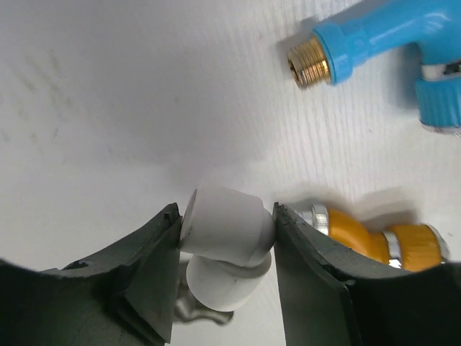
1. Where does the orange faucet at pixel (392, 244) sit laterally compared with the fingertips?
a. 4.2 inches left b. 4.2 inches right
b
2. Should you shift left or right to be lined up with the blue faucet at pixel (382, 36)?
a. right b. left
a
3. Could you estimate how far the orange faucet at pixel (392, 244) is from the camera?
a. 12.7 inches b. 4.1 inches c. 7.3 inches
c
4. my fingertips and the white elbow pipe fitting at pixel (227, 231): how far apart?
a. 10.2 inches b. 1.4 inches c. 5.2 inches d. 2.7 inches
b
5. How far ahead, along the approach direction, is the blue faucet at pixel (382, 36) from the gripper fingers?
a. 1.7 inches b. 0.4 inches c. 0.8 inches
a
